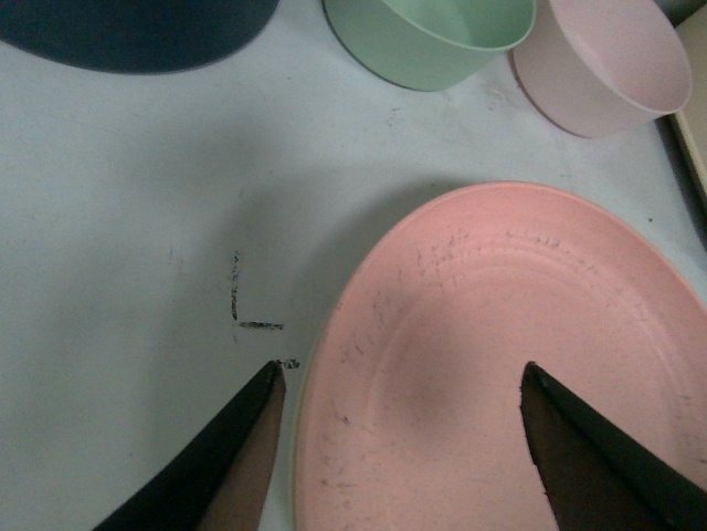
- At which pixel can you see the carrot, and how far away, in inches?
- There isn't a carrot in this view.
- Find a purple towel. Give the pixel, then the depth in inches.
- There isn't a purple towel in this view.
- Tell me the distance from the camera to the pink plate located at 497,354. I need it in inches. Use a full sentence.
- The distance between the lens and the pink plate located at 497,354 is 7.6 inches.
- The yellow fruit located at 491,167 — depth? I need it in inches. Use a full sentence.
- I don't see any yellow fruit in this image.
